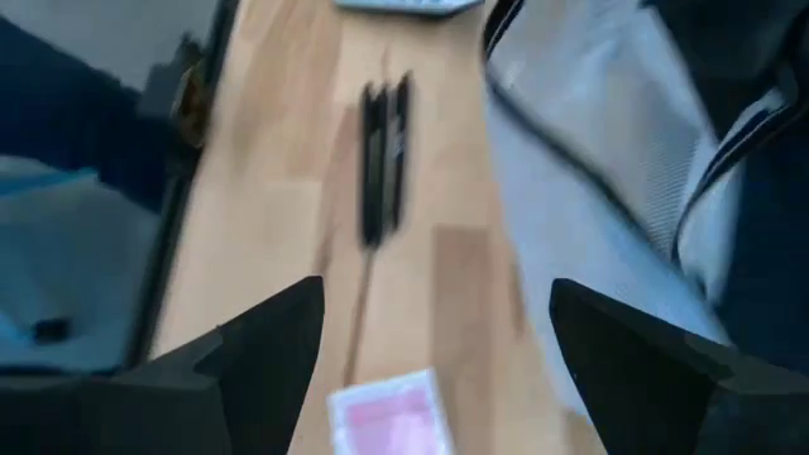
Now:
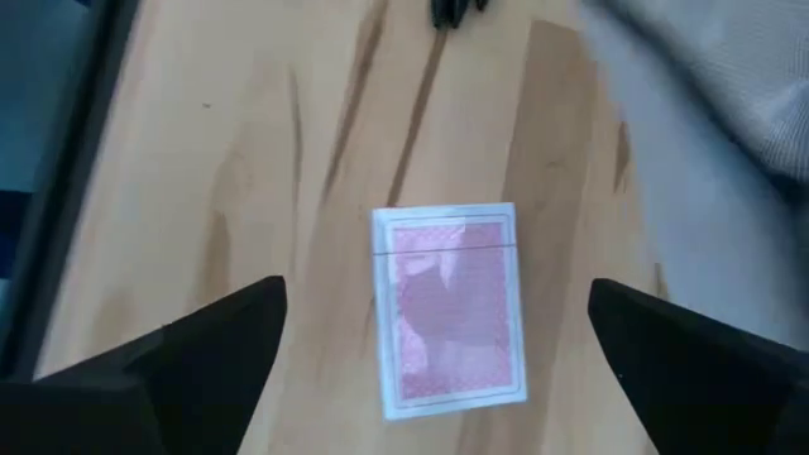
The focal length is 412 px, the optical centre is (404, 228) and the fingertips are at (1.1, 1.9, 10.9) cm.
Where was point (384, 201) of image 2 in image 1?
[340, 385]
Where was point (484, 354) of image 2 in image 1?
out of view
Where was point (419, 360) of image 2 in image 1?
out of view
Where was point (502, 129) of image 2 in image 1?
[422, 313]
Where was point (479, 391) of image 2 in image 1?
out of view
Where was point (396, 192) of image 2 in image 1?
[350, 375]
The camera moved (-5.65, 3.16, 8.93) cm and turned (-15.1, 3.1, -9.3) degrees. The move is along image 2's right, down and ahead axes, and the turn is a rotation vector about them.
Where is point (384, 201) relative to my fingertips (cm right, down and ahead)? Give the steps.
In image 1: (340, 385)
Lens distortion: small
With the camera's turn undone = (340, 385) rotated by (15.1, -3.1, 9.3) degrees = (306, 258)
Parallax in x = 306 - 384 = -78 px
Pixels from centre = 306 - 404 = -98 px
Depth = (focal length * move right - pixels from centre * move ahead) / parallax = (412 * (-5.65) - (-98) * 8.93) / (-78) = (-2327.8 - (-875.14)) / (-78) = -1452.66 / (-78) = 18.6 cm
Right of the camera = (x - centre x) * depth / focal length = (384 - 404) * 18.6 / 412 = -0.9 cm
Down from the camera = (y - centre y) * depth / focal length = (201 - 228) * 18.6 / 412 = -1.2 cm
Offset = (right, down, depth) - fingertips = (-0.9, -1.2, 18.6) - (1.1, 1.9, 10.9) = (-2.0, -3.1, 7.7) cm
Would closing now pinch that exact spot? no
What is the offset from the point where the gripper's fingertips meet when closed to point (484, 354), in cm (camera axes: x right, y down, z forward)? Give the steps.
In image 1: out of view, so can't triangulate
Depth by eye ~ 20.2 cm
Right of the camera = (x - centre x) * depth / focal length = (484 - 404) * 20.2 / 412 = 3.9 cm
Down from the camera = (y - centre y) * depth / focal length = (354 - 228) * 20.2 / 412 = 6.2 cm
Offset = (right, down, depth) - fingertips = (3.9, 6.2, 20.2) - (1.1, 1.9, 10.9) = (2.8, 4.3, 9.3) cm
Would closing now pinch that exact spot? no
